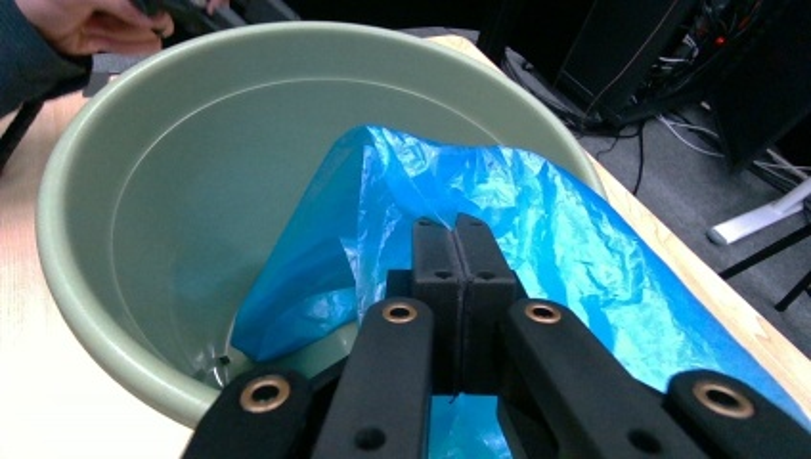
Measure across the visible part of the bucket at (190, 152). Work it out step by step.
Actual span ~ 21.1 cm
Opposite edges: (60, 307), (480, 63)
Span in pixels = sqrt((480 - 60)**2 + (307 - 63)**2) = 486 px
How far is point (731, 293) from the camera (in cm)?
42.4
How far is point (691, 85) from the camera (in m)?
1.695
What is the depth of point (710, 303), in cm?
41.0
